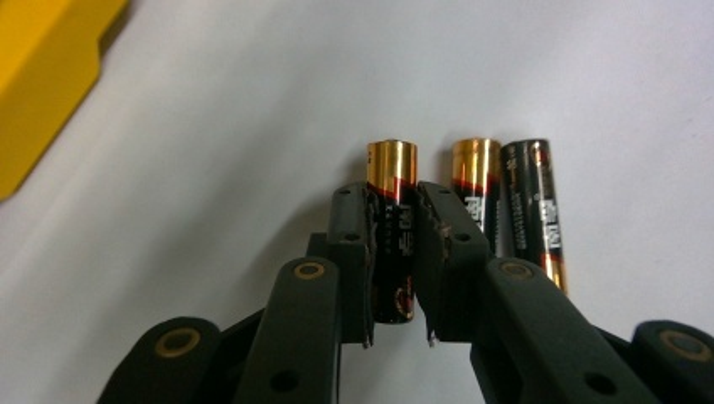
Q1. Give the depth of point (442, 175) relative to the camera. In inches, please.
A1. 4.6 in

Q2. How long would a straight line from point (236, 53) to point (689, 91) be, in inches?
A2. 5.9 in

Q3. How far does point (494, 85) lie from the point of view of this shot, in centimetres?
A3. 12.0 cm

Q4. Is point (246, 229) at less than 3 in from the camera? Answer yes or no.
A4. No

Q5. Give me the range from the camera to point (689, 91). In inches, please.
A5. 4.7 in

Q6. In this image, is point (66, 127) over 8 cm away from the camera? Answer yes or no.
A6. Yes

